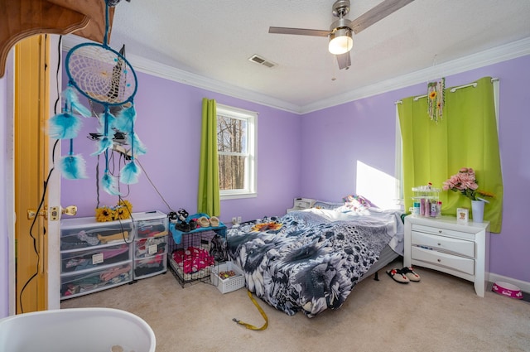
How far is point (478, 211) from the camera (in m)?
2.37
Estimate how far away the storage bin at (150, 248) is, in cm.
242.3
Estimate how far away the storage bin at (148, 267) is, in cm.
244.8
